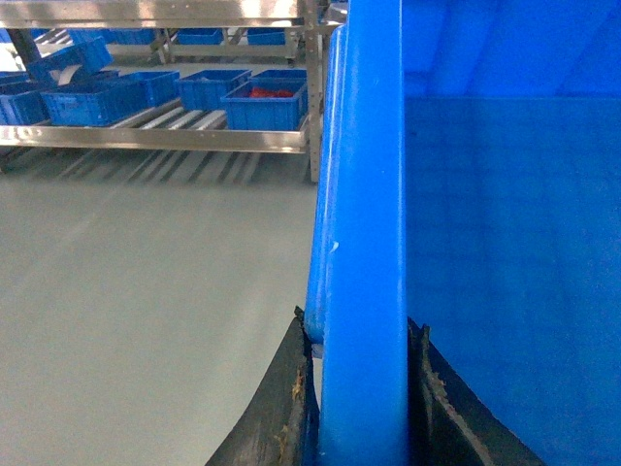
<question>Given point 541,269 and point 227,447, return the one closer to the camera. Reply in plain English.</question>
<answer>That would be point 227,447.</answer>
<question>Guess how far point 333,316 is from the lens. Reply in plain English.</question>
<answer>Estimated at 0.074 meters.</answer>
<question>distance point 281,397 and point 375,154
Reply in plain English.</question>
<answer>0.054 meters or so.</answer>
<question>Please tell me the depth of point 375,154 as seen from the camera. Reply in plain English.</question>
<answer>Somewhere near 0.087 meters.</answer>
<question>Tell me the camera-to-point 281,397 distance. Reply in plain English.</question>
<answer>0.070 meters or so.</answer>
